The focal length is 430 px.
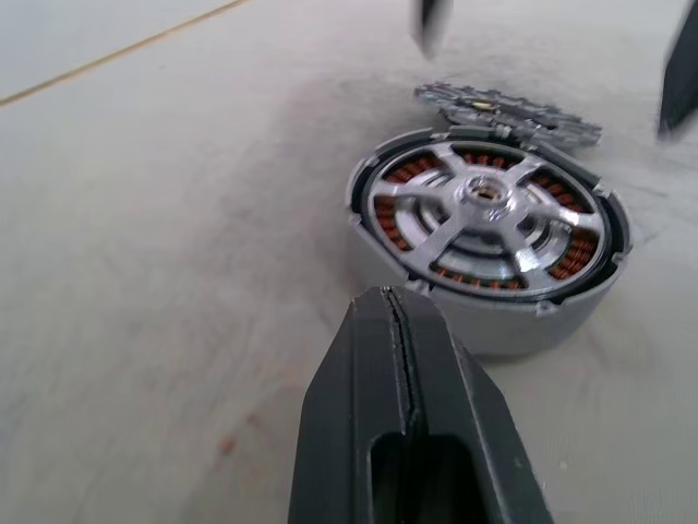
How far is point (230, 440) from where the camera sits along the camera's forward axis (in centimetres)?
11.7

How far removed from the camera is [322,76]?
26.3 cm

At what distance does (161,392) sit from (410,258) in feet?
0.276

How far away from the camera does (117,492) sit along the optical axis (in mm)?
108

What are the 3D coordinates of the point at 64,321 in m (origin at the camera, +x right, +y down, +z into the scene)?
(-0.096, 0.020, 0.143)

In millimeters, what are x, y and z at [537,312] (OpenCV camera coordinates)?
(52, 14, 119)

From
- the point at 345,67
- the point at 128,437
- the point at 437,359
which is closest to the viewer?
the point at 437,359

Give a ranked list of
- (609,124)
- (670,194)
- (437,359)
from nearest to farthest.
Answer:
(437,359)
(670,194)
(609,124)

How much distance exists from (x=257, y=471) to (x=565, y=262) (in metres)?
0.109

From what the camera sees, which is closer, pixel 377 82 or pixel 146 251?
pixel 146 251

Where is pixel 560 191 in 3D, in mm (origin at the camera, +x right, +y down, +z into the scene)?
(77, -26, 157)

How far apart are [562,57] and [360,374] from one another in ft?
1.004

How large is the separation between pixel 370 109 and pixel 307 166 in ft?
0.198

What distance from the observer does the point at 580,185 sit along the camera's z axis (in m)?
0.156

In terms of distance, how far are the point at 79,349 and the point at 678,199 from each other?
0.807 ft

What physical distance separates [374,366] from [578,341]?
103mm

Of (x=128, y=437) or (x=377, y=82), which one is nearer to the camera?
(x=128, y=437)

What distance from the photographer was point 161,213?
17.8 cm

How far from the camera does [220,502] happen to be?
106 millimetres

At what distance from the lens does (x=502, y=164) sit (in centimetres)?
17.0

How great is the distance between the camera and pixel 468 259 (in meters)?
0.136

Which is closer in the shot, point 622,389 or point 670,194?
point 622,389

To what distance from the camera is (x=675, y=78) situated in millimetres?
133
